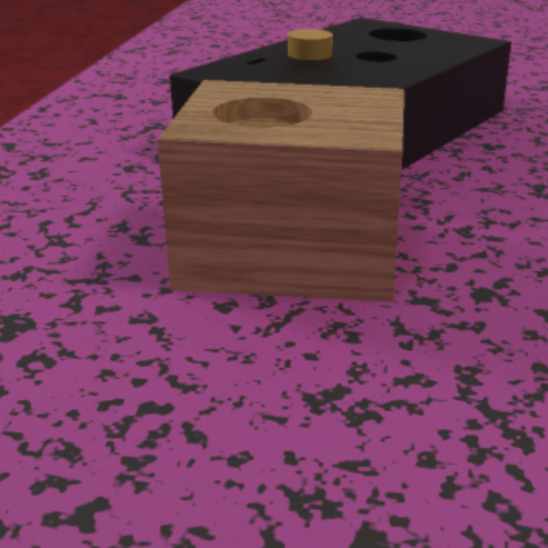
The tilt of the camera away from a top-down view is 62°.
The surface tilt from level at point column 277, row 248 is 90°.
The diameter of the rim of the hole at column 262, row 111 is 2.9 centimeters.
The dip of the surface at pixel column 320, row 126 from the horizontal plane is 0°.
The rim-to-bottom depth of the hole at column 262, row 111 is 0.7 centimeters.
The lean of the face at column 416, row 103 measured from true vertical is 0°.
